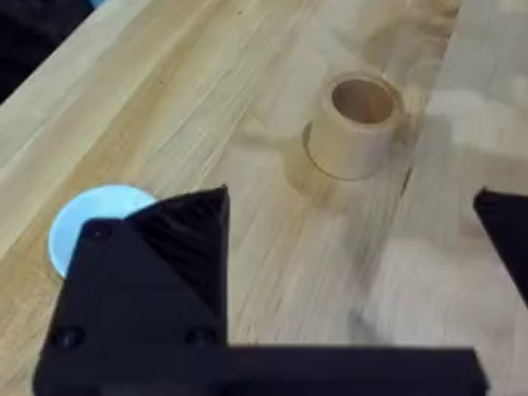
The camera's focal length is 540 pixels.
1. depth from camera for the brown cylindrical container
Give it in centimetres. Round it.
approximately 38 cm
2. Do you know how wide the brown cylindrical container is? Give it in centimetres. Round it.
approximately 6 cm
3. Please estimate the real-world length of the brown cylindrical container, taking its longest visible dimension. Give it in centimetres. Round it.
approximately 8 cm
